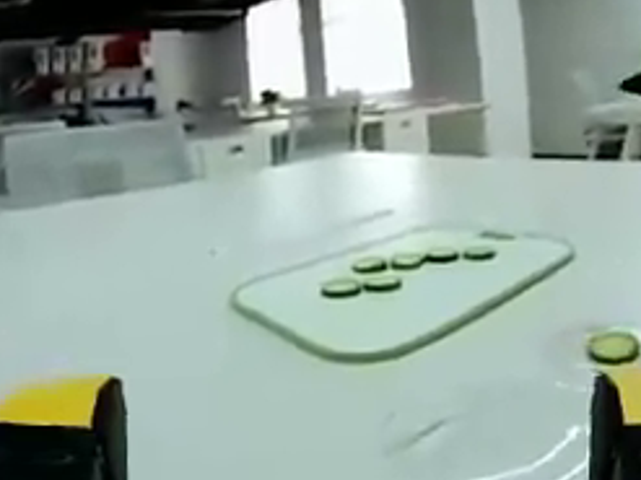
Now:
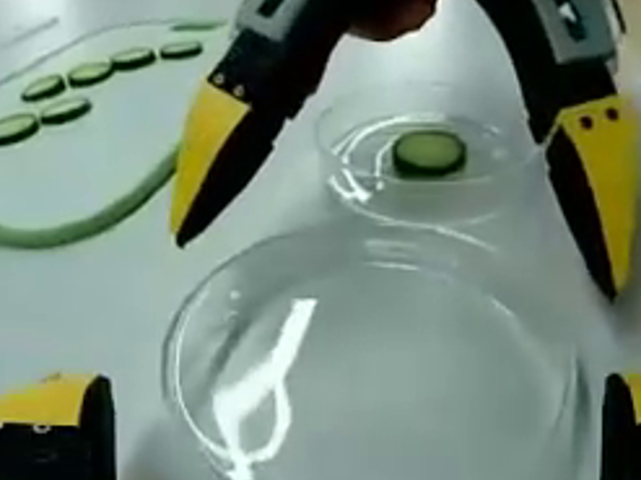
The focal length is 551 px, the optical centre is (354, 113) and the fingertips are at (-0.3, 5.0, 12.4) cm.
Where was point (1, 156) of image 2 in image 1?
[331, 304]
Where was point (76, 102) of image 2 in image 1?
[392, 279]
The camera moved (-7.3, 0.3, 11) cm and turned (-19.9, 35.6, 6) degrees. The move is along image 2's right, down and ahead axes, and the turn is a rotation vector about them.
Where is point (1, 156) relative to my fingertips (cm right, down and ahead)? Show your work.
Match in image 1: (331, 304)
Lens distortion: too large to triangulate
Depth by eye ~ 24.5 cm
Right of the camera ~ -18.5 cm
Down from the camera ~ 2.3 cm
Offset = (right, down, depth) - fingertips = (-18.5, 2.3, 24.5) - (-0.3, 5.0, 12.4) = (-18.2, -2.7, 12.1) cm
If I closed now, would that point be between the fingertips? no
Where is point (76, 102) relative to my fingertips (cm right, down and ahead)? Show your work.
Match in image 1: (392, 279)
Lens distortion: too large to triangulate
Depth by eye ~ 30.0 cm
Right of the camera ~ -16.7 cm
Down from the camera ~ -0.6 cm
Offset = (right, down, depth) - fingertips = (-16.7, -0.6, 30.0) - (-0.3, 5.0, 12.4) = (-16.4, -5.6, 17.6) cm
If I closed now, would that point be between the fingertips? no
